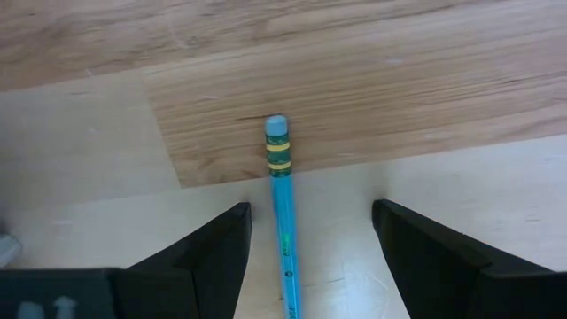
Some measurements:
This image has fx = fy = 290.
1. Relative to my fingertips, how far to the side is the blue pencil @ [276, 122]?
left: 1.3 cm
